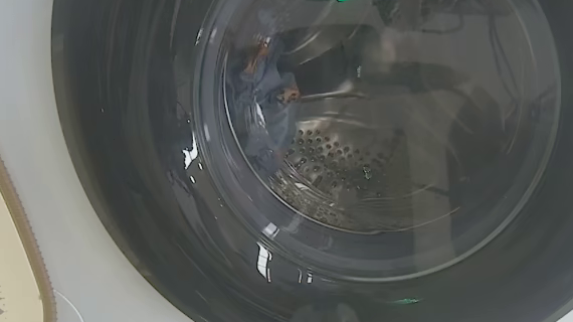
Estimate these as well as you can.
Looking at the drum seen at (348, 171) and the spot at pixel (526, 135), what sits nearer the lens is the spot at pixel (526, 135).
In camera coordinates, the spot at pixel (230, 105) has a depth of 471 mm.
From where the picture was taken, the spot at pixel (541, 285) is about 391 mm away.
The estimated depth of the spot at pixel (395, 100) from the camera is 449 mm.
